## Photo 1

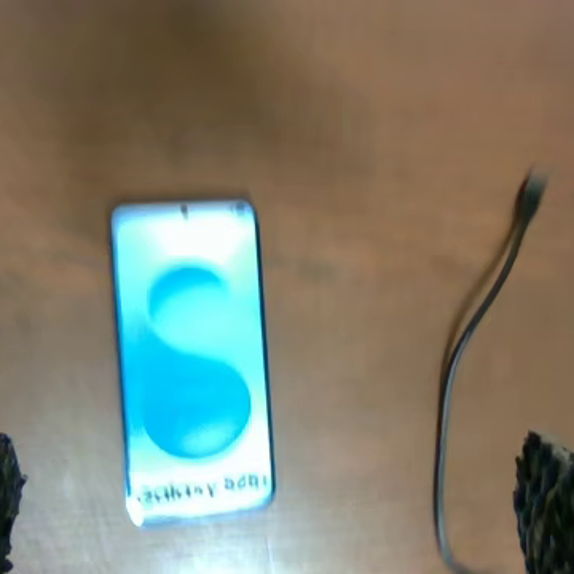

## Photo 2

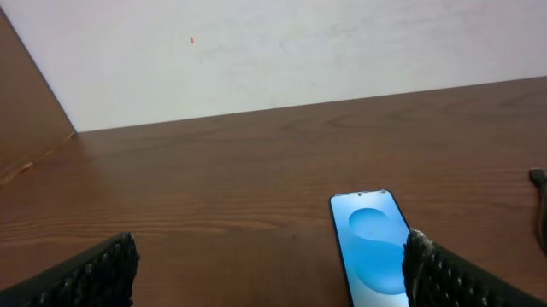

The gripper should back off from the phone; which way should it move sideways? left
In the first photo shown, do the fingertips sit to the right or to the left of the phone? right
